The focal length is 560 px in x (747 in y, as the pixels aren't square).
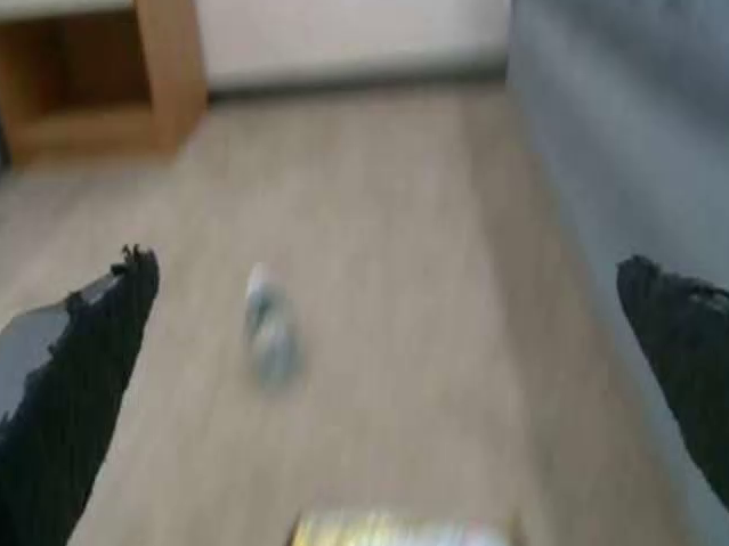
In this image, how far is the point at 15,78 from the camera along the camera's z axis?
1.290 meters

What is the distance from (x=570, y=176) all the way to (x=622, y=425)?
28.9cm

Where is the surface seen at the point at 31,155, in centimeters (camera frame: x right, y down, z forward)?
(-80.3, -21.3, 130.4)

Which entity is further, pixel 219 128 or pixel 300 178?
pixel 219 128

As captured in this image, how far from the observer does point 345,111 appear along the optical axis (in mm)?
1423

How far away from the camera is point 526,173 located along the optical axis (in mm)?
1054

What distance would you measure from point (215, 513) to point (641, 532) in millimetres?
390

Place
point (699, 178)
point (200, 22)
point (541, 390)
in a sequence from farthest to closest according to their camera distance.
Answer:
point (200, 22), point (541, 390), point (699, 178)

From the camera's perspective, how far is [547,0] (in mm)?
865

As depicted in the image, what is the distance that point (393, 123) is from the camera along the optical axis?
1322 mm

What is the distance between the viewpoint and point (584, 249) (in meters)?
0.723

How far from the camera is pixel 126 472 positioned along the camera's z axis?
0.585m

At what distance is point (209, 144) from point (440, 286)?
2.511 feet

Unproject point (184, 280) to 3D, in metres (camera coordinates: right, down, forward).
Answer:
(-0.285, 0.009, 0.868)

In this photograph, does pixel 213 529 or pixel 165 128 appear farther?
pixel 165 128

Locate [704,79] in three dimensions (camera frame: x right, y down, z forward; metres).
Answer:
(0.242, -0.104, 0.405)

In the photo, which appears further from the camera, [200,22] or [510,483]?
[200,22]

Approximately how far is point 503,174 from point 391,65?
21.33 inches

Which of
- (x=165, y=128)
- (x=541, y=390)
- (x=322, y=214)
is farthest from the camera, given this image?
(x=165, y=128)

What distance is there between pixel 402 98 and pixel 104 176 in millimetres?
746

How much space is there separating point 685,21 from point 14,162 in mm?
1398

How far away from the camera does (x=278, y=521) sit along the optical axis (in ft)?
1.724

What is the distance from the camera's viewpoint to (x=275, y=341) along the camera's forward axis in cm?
65.0
